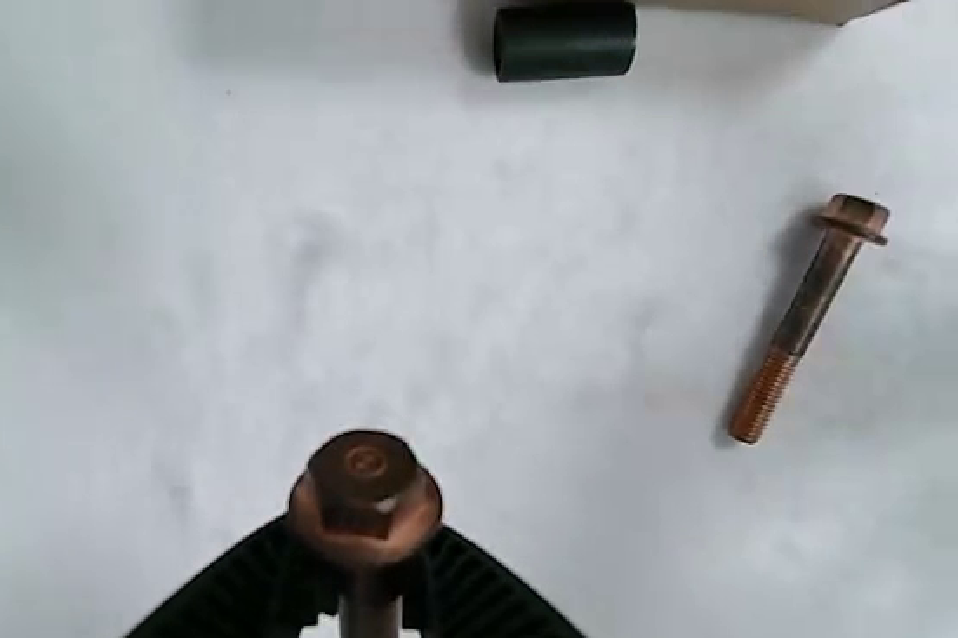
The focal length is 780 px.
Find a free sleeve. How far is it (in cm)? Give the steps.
Location: (567, 39)
Endpoints: (492, 43), (636, 36)
Apparent size = √((636 - 492)² + (43 - 36)²) = 144 px
Actual size ≈ 3.9 cm
Depth = focal length · actual size / apparent size = 780 · 3.9 / 144 = 21.1 cm
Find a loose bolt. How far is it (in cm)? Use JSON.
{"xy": [805, 317], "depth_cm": 23.5}
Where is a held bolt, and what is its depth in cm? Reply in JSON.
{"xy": [364, 524], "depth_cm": 11.2}
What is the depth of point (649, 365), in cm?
24.5
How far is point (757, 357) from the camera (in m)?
0.245
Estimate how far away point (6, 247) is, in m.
0.229
